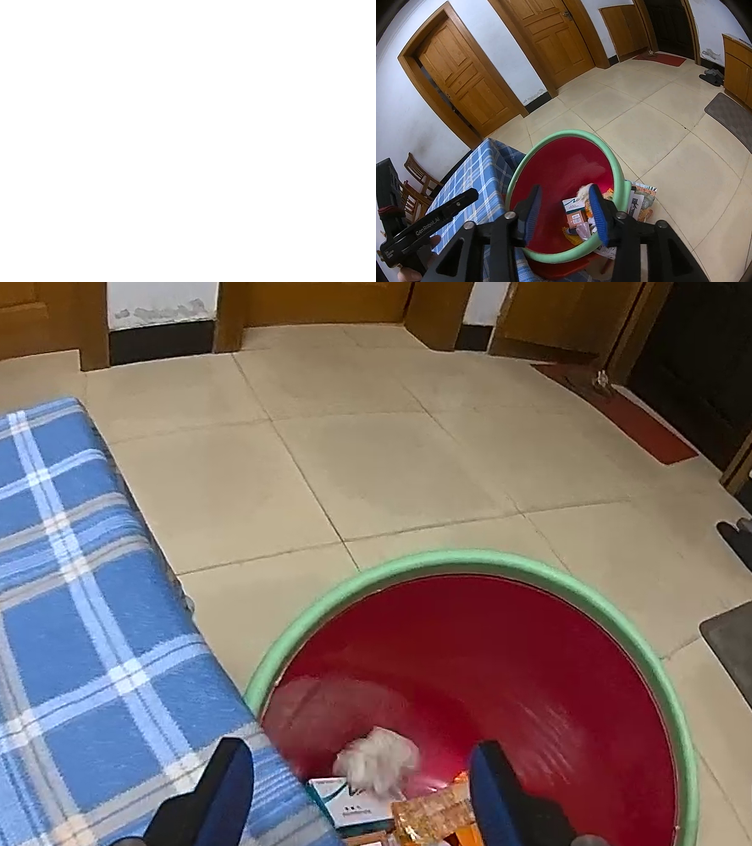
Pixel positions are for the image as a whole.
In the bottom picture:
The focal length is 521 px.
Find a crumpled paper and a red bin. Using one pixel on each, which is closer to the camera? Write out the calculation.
Crumpled paper: pixel (379, 756), depth ≈ 41.6 cm
Red bin: pixel (594, 701), depth ≈ 30.3 cm
Depths: 30.3 < 41.6
Closer: red bin
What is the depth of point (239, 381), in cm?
142.8
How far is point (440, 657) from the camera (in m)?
0.350
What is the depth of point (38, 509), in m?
0.230
